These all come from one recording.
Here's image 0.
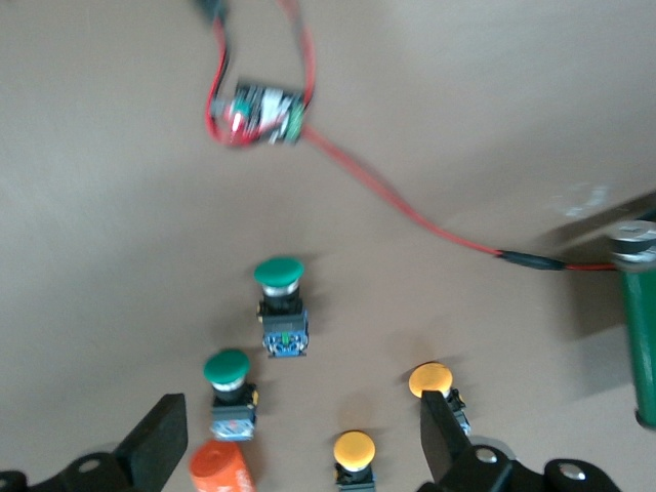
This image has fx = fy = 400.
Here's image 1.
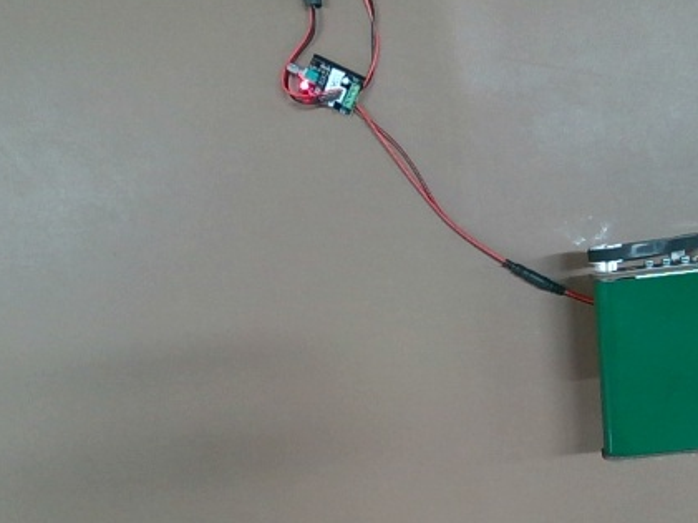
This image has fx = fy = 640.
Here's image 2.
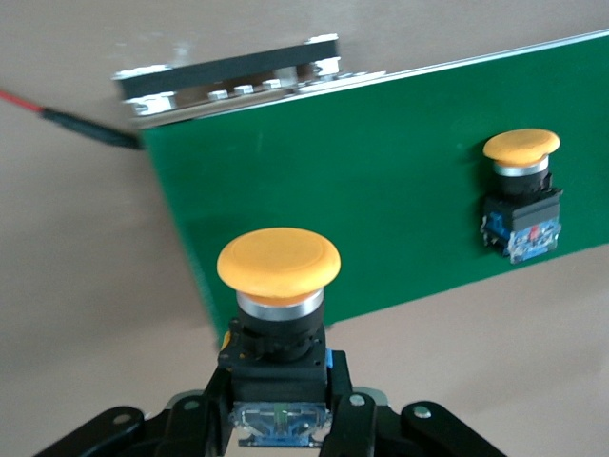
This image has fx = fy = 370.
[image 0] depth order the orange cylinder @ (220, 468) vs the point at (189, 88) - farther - The orange cylinder @ (220, 468)
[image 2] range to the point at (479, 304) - 37.3 cm
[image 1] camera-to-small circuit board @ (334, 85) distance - 56.5 cm
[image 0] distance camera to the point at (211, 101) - 27.8 cm
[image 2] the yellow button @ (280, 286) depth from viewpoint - 11.2 cm
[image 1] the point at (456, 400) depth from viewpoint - 58.6 cm
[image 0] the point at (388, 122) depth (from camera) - 29.4 cm
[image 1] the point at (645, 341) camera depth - 49.9 cm
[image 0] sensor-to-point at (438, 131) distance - 29.8 cm
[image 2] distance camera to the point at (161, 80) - 18.2 cm
